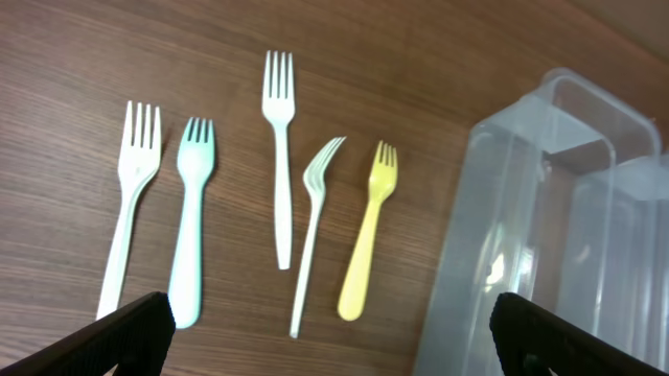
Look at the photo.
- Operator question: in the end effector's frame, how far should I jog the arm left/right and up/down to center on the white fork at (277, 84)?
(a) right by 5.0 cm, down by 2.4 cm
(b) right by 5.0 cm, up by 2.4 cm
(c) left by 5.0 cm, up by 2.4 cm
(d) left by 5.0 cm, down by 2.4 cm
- (c)
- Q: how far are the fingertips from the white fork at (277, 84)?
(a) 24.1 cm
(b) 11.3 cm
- (a)
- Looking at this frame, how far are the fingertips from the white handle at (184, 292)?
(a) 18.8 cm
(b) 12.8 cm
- (a)
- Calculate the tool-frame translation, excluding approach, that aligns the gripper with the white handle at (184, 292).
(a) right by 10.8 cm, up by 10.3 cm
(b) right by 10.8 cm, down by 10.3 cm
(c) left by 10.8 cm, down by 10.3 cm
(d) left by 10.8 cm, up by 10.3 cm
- (c)
